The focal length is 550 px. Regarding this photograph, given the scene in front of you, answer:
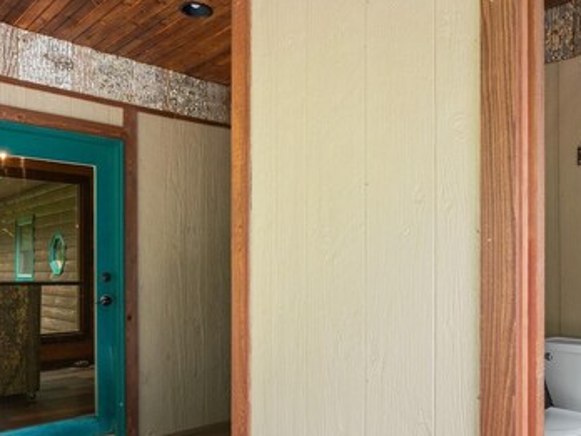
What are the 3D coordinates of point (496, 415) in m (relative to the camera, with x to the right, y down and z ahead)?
(0.48, 0.46, 1.19)

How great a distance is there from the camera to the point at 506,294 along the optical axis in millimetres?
1203

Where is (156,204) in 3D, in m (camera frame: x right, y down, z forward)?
(-0.95, -0.08, 4.04)

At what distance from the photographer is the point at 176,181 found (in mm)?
4158

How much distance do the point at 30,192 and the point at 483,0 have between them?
3.09 metres

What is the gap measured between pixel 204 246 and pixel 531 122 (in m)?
3.26

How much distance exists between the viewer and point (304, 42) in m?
1.84

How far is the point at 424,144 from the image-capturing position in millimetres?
1435

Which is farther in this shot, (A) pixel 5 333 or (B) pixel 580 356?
(A) pixel 5 333

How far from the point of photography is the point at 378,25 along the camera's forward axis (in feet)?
5.24

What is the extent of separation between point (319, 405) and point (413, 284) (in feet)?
1.72

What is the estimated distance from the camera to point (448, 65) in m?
1.41

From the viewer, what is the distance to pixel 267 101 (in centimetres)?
196

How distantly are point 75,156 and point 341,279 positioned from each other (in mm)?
2684

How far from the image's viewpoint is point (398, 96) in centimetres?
152

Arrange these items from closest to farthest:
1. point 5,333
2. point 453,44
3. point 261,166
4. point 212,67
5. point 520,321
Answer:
point 520,321, point 453,44, point 261,166, point 5,333, point 212,67

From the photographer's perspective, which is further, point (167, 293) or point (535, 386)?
point (167, 293)

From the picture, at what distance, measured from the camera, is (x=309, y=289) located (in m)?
1.73

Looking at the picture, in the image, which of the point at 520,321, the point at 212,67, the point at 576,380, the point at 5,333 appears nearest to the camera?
the point at 520,321

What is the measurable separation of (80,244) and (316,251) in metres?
2.50

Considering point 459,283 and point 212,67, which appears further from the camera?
point 212,67

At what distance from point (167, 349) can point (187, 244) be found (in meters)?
0.79

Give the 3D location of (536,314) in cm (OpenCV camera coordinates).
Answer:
(57, 23, 121)
